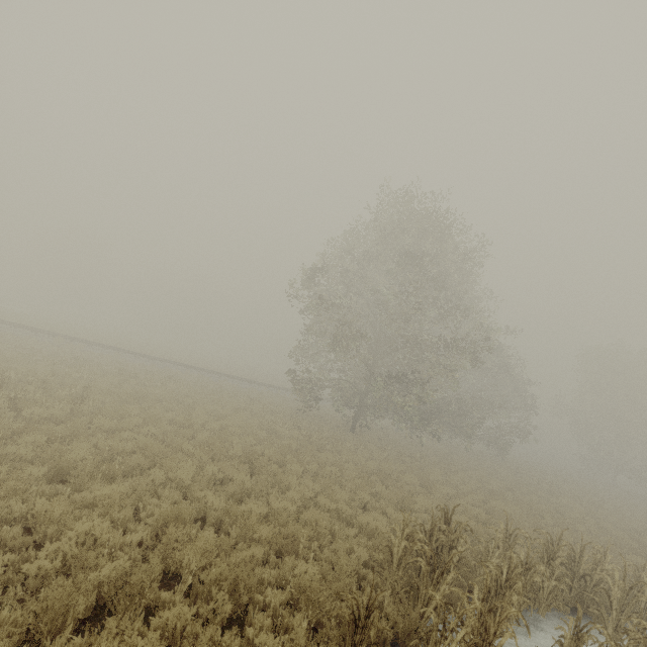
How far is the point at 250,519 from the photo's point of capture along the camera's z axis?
7348 mm

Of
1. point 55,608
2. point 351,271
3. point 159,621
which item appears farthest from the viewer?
point 351,271

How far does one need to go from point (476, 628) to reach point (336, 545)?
3.47m

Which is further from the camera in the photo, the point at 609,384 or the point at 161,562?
the point at 609,384

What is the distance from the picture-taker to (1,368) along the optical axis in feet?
46.7

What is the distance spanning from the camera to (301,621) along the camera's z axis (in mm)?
5211

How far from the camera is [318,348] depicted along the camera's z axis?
26.7 m

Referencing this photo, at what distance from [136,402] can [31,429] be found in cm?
698

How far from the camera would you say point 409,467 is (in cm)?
1791

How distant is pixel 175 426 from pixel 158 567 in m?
8.93

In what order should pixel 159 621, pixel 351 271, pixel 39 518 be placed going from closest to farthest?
1. pixel 159 621
2. pixel 39 518
3. pixel 351 271

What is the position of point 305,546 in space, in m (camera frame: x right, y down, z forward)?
(-0.39, 4.95, 7.18)

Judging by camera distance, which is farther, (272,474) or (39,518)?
(272,474)

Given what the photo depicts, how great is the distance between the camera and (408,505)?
11930 millimetres

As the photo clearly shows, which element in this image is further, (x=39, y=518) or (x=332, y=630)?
(x=39, y=518)

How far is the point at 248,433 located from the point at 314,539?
27.7 feet

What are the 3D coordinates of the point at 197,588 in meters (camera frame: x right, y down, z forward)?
(-2.08, 4.39, 5.36)
